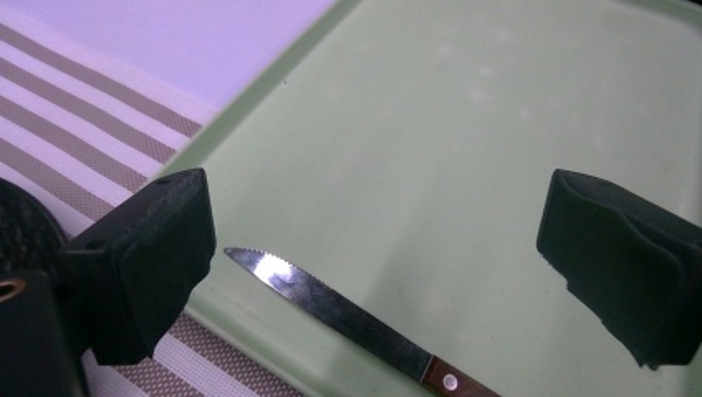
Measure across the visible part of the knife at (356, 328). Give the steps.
Real span ≈ 1.3 cm
Edges: (351, 338), (367, 313)
Span in pixels = √((367 − 351)² + (338 − 313)²) = 30 px
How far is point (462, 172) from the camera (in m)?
0.211
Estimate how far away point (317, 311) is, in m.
0.168
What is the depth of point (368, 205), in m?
0.198
